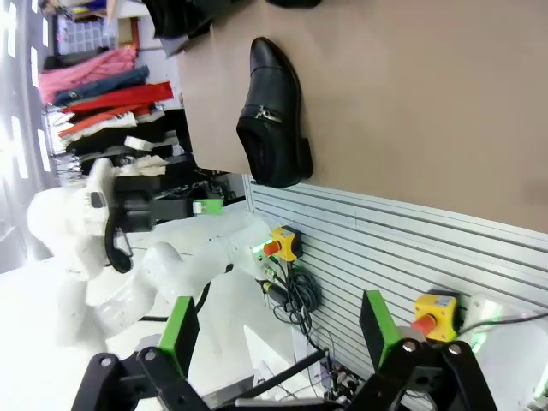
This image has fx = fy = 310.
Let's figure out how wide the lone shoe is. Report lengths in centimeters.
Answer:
10.5 centimetres
